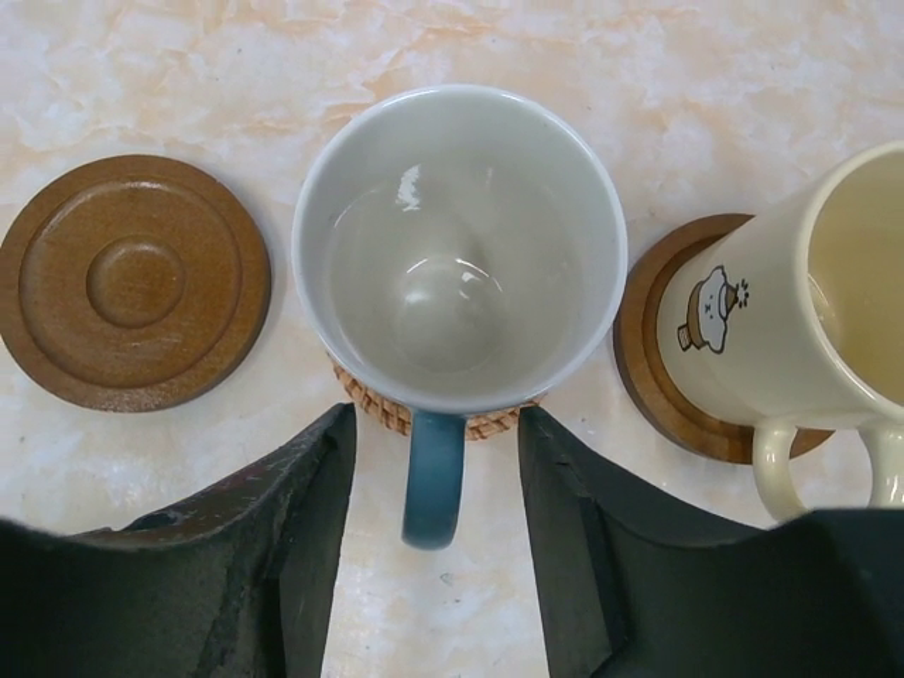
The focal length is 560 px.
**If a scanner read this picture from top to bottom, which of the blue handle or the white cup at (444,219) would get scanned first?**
the white cup

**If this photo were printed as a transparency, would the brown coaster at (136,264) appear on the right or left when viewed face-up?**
left

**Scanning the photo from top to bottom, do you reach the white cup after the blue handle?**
no

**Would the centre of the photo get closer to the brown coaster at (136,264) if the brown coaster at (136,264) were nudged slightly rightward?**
yes

